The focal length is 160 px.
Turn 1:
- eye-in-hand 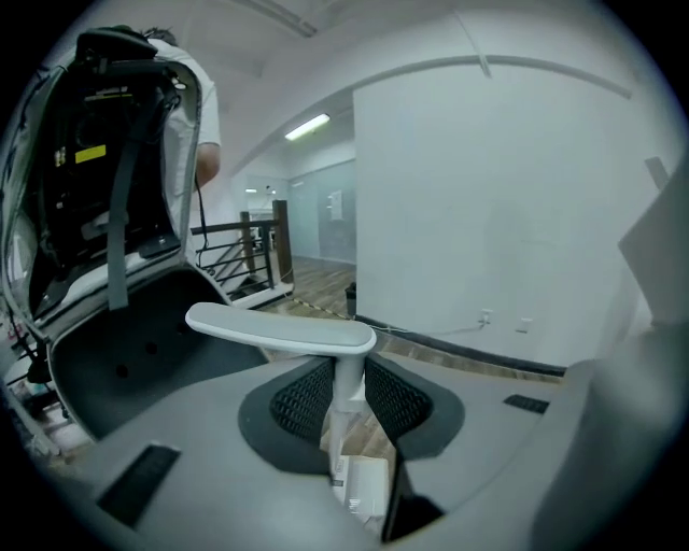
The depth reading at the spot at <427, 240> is 3.3 ft.
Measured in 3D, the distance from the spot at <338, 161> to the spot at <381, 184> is 9.2 ft.
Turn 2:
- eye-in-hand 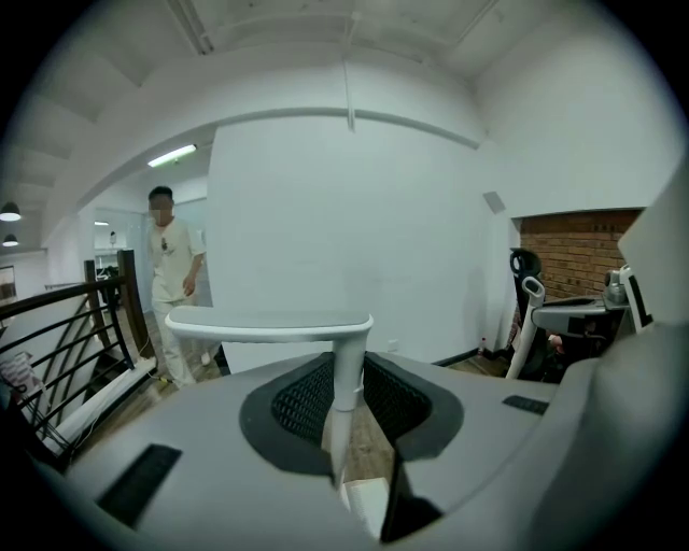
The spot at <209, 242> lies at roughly 3.0 ft from the camera.
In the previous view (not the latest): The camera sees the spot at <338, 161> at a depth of 10.4 ft.
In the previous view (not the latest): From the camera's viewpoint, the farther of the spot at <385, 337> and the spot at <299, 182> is the spot at <299, 182>.
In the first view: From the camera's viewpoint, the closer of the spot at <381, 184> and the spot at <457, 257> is the spot at <457, 257>.
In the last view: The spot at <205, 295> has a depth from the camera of 8.3 ft.
